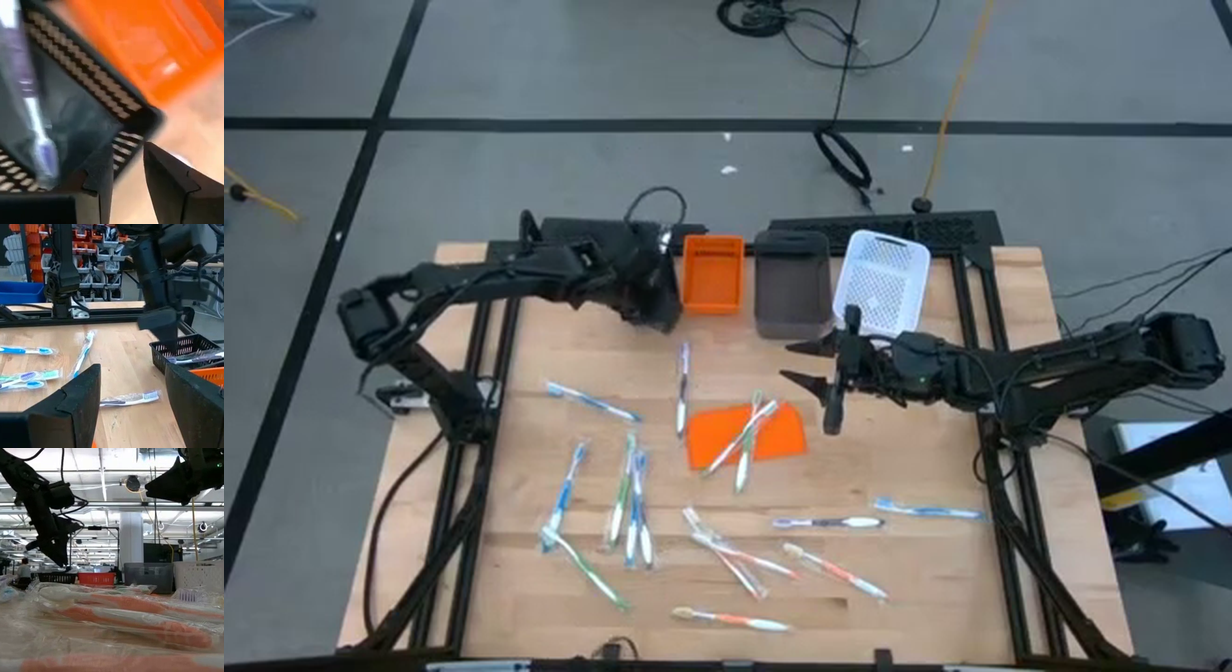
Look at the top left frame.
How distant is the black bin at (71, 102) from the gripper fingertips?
8.7 centimeters away.
